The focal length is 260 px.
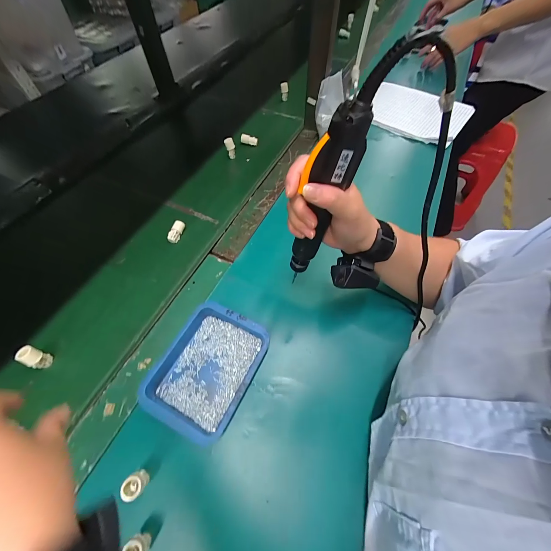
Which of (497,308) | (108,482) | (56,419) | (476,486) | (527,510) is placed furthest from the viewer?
(108,482)

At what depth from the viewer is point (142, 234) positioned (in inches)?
19.07

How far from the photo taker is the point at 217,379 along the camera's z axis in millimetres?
350

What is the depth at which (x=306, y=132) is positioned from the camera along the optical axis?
24.99 inches

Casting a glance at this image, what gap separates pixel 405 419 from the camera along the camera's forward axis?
0.730ft

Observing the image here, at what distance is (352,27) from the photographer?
1.017 m

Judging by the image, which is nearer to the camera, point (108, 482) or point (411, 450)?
point (411, 450)

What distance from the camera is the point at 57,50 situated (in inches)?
58.66

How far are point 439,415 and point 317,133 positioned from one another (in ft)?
2.091

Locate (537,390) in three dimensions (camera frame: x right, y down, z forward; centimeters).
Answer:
(16.7, 7.3, 16.4)

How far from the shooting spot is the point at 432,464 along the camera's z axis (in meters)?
0.180

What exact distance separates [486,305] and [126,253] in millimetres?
519

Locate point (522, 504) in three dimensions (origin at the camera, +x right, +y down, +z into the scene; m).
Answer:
(0.130, 0.121, 0.136)

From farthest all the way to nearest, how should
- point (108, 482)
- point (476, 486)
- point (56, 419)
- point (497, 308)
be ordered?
point (108, 482)
point (497, 308)
point (56, 419)
point (476, 486)

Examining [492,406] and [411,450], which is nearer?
[492,406]

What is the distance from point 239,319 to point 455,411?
26.3 cm

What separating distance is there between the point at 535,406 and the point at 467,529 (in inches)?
3.23

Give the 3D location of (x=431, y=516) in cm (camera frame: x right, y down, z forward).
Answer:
(10.1, 15.6, 16.7)

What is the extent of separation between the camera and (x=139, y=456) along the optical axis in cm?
35.2

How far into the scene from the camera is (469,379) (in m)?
0.199

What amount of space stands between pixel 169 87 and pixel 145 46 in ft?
0.319

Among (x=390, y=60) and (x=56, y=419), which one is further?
(x=56, y=419)

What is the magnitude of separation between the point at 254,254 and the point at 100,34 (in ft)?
7.630
